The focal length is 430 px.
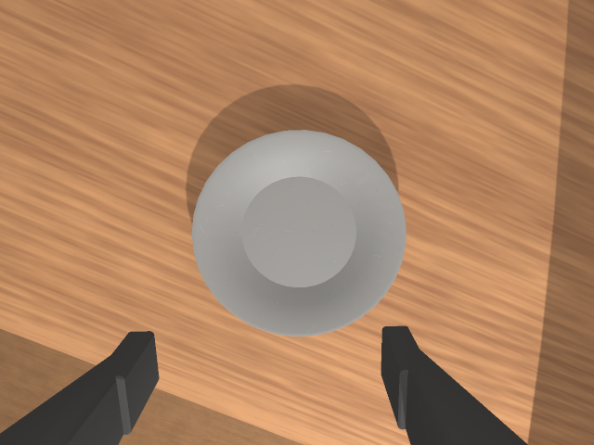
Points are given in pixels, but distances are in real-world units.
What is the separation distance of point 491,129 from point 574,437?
0.281 metres

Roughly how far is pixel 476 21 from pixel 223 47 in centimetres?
17.7

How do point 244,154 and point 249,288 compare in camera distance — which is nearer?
point 244,154

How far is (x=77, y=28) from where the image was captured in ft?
0.983

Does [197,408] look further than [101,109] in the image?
Yes

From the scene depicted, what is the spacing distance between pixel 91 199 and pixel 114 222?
2.4 cm

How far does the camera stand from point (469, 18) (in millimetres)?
296

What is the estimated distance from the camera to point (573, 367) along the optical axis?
357mm

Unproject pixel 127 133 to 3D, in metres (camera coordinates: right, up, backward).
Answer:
(-0.125, 0.065, -0.316)

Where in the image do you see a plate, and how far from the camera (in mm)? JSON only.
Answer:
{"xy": [299, 233], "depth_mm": 328}

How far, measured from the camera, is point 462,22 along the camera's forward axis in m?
0.297

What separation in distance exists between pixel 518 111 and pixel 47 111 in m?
0.342

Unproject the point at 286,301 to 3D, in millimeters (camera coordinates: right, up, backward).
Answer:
(-8, -62, -336)

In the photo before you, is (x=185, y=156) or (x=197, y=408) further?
(x=197, y=408)

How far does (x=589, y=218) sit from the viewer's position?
328 mm

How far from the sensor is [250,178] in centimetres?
31.3

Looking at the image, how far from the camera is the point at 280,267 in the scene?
33.5cm

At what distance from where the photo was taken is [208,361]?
359 millimetres
